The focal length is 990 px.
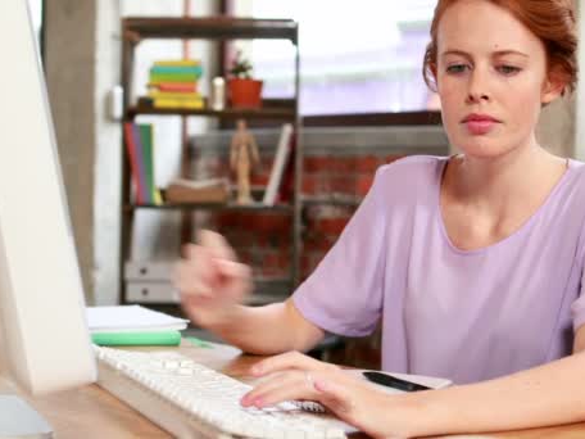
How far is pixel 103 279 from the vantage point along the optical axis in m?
4.18

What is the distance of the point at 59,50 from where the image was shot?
165 inches

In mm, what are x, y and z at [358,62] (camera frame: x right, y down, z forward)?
(274, -652, 4118)

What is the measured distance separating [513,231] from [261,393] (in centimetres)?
68

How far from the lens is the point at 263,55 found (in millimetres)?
4424

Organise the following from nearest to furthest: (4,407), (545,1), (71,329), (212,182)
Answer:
1. (71,329)
2. (4,407)
3. (545,1)
4. (212,182)

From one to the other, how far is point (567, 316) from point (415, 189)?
13.5 inches

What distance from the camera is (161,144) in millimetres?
4337

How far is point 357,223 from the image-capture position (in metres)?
1.63

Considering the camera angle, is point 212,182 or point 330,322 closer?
point 330,322

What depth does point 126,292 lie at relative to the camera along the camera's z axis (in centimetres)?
388

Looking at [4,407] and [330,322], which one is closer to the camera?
[4,407]

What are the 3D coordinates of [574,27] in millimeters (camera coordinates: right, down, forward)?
(406, -276, 1421)

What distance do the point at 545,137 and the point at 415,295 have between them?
5.53 ft

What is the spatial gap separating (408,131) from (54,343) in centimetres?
321

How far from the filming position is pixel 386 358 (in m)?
1.60

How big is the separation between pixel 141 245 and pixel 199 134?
0.59 metres

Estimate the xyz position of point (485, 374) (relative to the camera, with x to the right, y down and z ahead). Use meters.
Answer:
(0.28, 0.23, 1.46)

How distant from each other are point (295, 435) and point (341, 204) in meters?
3.15

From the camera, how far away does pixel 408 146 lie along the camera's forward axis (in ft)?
12.2

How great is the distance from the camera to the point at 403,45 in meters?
3.96

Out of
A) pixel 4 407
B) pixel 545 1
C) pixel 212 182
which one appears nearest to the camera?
pixel 4 407
